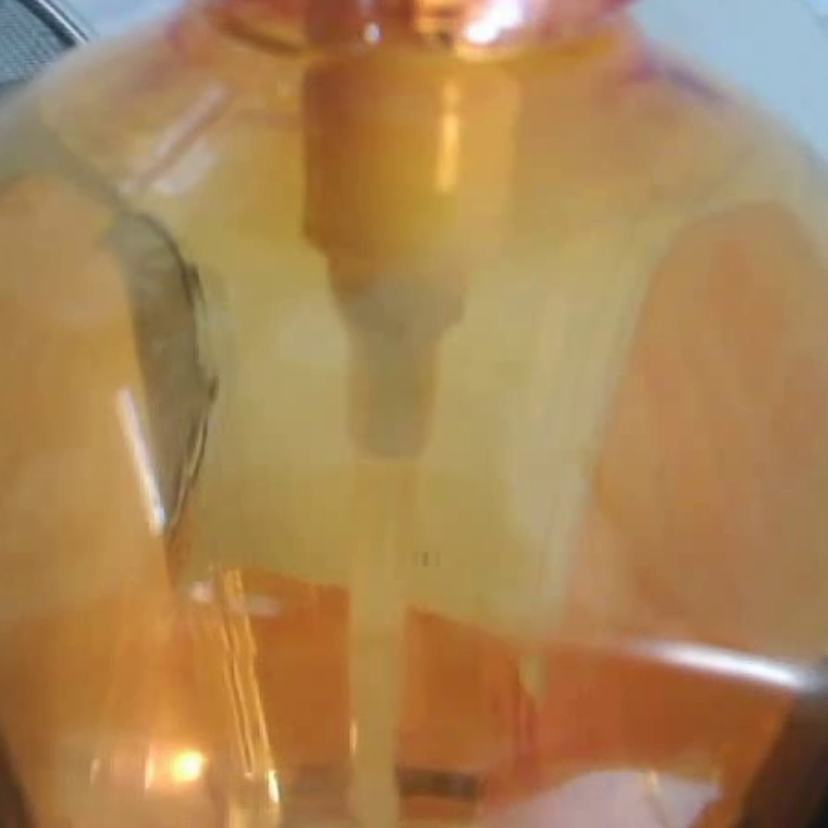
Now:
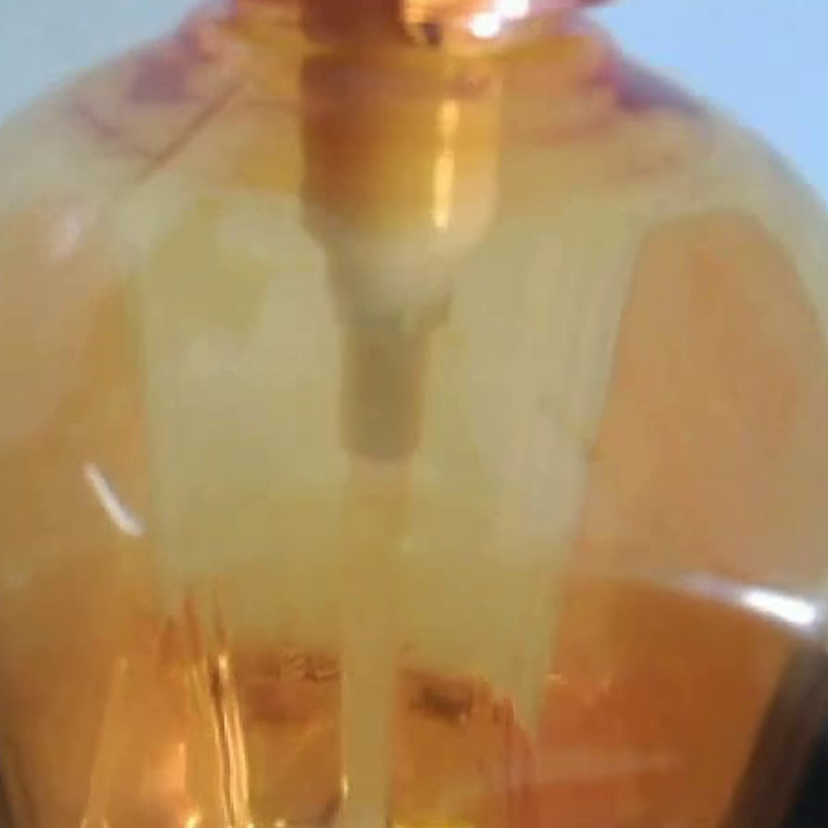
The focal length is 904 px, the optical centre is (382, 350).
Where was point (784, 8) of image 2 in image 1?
out of view
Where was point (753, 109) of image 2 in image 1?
out of view
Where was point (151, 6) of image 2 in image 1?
out of view
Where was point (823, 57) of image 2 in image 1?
out of view
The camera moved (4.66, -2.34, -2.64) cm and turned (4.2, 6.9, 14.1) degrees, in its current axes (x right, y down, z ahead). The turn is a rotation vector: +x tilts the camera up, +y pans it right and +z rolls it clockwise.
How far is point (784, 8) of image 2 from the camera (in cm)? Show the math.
In image 1: out of view, so can't triangulate
Depth by eye ≈ 42.2 cm
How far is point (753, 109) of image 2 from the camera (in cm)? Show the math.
In image 1: out of view, so can't triangulate
Depth by eye ≈ 45.7 cm
